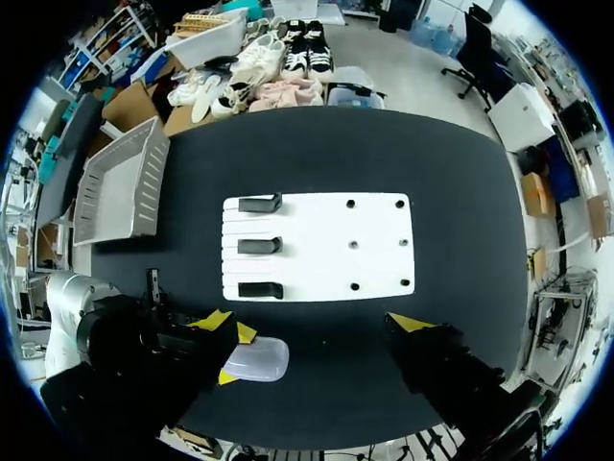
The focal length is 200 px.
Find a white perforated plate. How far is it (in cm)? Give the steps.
Position in the image: (318, 264)
Edges: (318, 193), (318, 301)
Size in pixels = 301 - 193 = 108 px
Physical size ≈ 16.0 cm
Distance = focal length × physical size / size in pixels = 200 × 16.0 / 108 = 29.6 cm
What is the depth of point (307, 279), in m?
0.289
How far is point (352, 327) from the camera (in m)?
0.287
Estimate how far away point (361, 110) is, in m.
0.327
